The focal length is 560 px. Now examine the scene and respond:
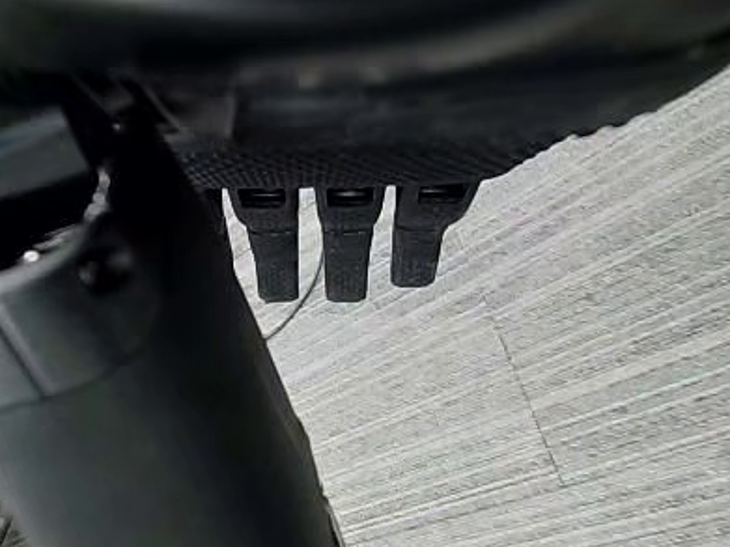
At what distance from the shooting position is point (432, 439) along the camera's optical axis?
25.94 inches

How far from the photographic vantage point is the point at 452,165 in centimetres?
9.3

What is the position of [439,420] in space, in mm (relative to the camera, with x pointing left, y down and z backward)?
(-87, 176, -658)

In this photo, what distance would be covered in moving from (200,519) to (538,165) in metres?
0.657

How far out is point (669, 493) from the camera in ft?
1.733

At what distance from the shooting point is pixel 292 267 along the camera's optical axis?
0.557 feet

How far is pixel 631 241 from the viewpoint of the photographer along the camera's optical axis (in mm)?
596

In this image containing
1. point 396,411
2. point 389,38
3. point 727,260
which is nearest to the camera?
point 389,38

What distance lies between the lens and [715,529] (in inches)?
19.81

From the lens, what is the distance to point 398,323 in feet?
2.347

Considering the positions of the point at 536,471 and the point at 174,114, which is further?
the point at 536,471

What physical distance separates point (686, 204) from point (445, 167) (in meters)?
0.566

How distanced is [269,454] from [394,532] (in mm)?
670

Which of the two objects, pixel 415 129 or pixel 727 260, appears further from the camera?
pixel 727 260

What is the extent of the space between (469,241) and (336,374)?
0.798ft

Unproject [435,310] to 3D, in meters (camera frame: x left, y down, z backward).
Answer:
(-0.084, 0.048, -0.691)

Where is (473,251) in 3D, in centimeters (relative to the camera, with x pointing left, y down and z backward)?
(-12.4, -2.3, -68.2)

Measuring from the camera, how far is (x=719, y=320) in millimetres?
543

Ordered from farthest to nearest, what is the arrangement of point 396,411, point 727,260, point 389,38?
point 396,411 → point 727,260 → point 389,38

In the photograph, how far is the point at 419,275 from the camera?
0.603 feet

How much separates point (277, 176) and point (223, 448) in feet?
0.171

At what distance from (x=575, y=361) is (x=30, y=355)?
2.005 ft

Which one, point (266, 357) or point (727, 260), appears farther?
point (727, 260)
